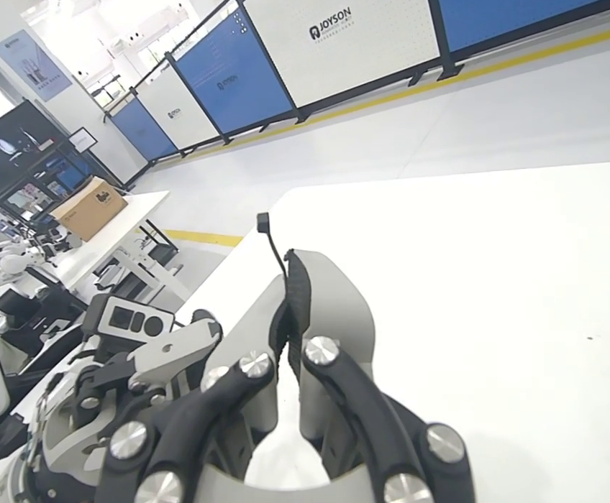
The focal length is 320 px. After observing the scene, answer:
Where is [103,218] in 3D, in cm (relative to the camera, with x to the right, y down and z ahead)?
(-106.5, -16.5, 173.4)

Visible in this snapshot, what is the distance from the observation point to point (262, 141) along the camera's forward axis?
10.871ft

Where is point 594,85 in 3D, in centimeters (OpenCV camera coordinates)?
(128.3, -72.5, 144.7)

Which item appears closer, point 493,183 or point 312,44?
point 493,183

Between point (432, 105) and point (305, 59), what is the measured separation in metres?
1.199

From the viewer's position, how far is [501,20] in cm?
192.7

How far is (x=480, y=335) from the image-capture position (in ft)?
0.961

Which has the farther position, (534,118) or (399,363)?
(534,118)

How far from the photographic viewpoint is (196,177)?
365.8cm

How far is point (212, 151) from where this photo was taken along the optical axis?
4.000 m

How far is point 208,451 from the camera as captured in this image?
0.068 m

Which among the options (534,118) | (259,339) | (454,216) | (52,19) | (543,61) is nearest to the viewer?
(259,339)

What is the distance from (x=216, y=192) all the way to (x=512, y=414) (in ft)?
10.031

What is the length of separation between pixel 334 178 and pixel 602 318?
6.343ft

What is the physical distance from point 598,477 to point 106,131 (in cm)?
502.1

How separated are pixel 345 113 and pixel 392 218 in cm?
249.1

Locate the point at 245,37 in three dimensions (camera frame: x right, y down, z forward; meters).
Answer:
(-0.491, -1.783, 2.832)

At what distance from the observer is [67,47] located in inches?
167.72

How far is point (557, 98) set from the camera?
59.84 inches

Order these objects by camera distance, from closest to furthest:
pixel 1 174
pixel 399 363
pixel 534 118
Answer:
1. pixel 399 363
2. pixel 534 118
3. pixel 1 174

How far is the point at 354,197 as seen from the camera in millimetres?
567

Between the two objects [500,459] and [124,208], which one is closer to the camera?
[500,459]

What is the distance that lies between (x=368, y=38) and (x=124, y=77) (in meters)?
3.535
